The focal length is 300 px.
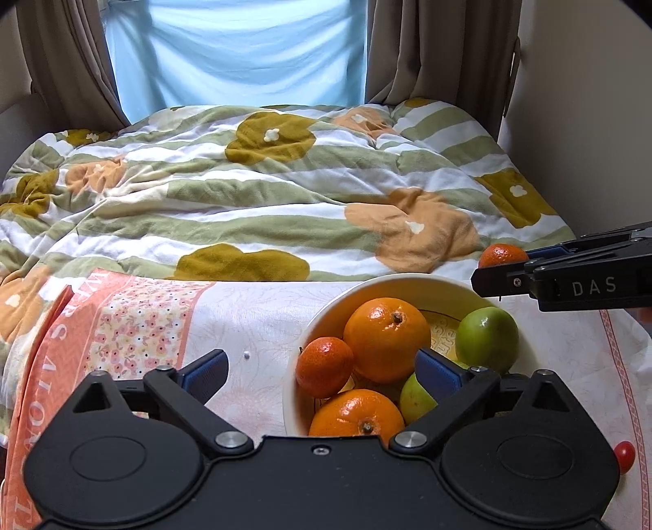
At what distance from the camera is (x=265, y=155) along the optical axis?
74.5 centimetres

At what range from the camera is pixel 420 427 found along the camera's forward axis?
66 mm

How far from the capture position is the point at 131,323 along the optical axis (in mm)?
244

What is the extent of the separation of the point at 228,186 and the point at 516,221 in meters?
0.692

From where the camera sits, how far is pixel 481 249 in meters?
0.568

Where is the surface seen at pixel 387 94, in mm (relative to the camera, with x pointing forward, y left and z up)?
(985, -254, 722)

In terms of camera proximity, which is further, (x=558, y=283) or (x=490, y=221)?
(x=490, y=221)

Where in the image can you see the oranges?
[385,338]

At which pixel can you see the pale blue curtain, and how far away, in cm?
[236, 53], 99.2 cm

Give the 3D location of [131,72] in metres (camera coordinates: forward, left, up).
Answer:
(0.953, 0.884, 0.983)

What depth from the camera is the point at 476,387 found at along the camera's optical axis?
0.082 m

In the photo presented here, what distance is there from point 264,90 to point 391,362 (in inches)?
52.49

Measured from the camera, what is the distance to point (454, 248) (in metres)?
0.566

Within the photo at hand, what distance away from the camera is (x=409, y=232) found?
22.60 inches

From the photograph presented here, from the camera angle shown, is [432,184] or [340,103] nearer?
[432,184]

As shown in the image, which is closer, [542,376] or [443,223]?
[542,376]

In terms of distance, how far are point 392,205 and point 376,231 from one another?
0.131 m

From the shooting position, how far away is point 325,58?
1.043 metres

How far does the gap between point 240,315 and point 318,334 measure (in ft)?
0.272
